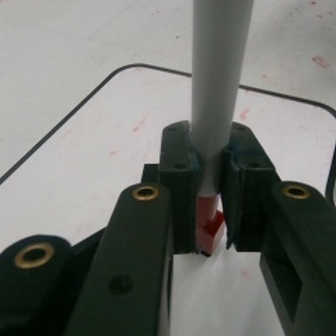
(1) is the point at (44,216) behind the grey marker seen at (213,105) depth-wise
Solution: yes
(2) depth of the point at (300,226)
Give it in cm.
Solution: 6.1
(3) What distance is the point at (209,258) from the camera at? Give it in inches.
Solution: 5.0
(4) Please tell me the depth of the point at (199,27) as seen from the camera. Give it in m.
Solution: 0.072
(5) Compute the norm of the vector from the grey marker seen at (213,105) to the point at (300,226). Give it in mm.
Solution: 40
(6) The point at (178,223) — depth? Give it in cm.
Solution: 8.2
